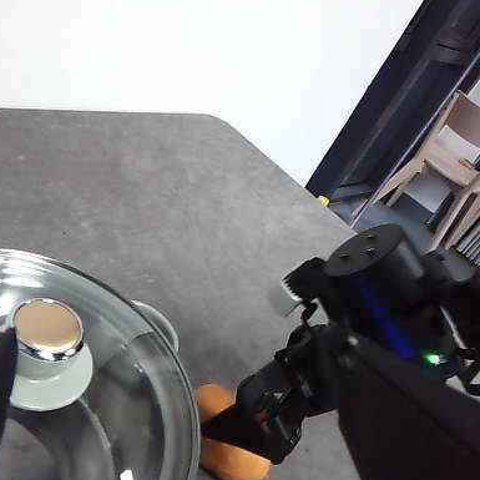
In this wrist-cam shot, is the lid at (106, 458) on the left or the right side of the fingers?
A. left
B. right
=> A. left
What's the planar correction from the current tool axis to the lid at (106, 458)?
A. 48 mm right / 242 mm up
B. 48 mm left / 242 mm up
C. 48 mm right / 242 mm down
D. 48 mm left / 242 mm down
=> D. 48 mm left / 242 mm down
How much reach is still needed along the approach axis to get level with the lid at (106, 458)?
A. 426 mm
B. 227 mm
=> B. 227 mm
